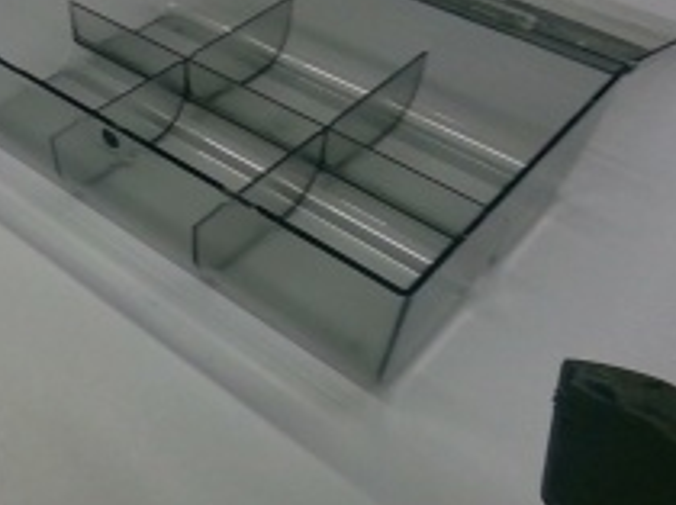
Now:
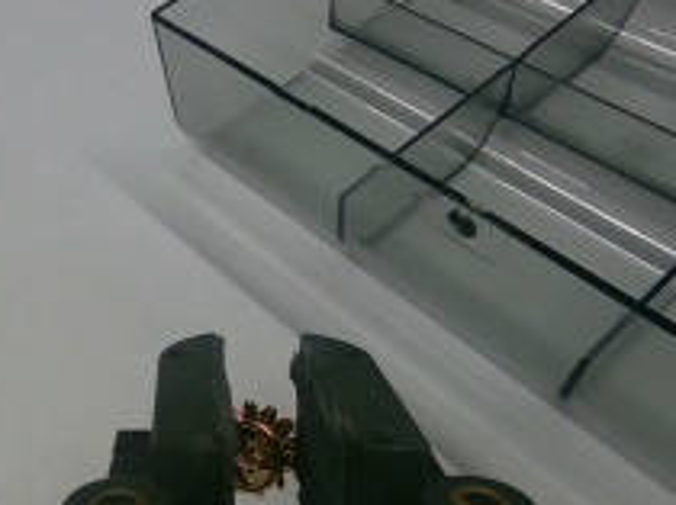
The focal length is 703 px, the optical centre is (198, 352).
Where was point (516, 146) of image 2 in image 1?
[204, 125]
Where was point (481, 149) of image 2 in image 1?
[175, 124]
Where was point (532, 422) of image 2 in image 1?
[188, 293]
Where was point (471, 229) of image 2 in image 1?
[117, 142]
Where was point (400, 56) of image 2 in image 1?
[123, 61]
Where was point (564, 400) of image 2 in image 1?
[202, 271]
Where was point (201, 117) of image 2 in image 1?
out of view
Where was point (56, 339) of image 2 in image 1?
out of view
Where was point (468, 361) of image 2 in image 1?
[150, 258]
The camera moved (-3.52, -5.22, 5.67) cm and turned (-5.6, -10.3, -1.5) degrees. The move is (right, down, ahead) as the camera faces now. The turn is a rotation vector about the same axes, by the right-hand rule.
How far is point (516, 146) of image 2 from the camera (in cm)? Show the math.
Match in image 1: (204, 125)
Lens distortion: small
Corrected for the turn = (204, 125) rotated by (5.6, 10.3, 1.5) degrees = (342, 43)
Disparity in x = 342 - 516 = -174 px
Pixels from centre = 342 - 198 = 144 px
Depth = (focal length * move right - pixels from centre * move ahead) / disparity = (703 * (-3.52) - 144 * 5.67) / (-174) = (-2474.56 - 816.48) / (-174) = -3291.04 / (-174) = 18.9 cm
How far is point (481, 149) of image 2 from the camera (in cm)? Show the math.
Match in image 1: (175, 124)
Lens distortion: small
Corrected for the turn = (175, 124) rotated by (5.6, 10.3, 1.5) degrees = (311, 43)
Disparity in x = 311 - 481 = -170 px
Pixels from centre = 311 - 198 = 113 px
Depth = (focal length * move right - pixels from centre * move ahead) / disparity = (703 * (-3.52) - 113 * 5.67) / (-170) = (-2474.56 - 640.71) / (-170) = -3115.27 / (-170) = 18.3 cm
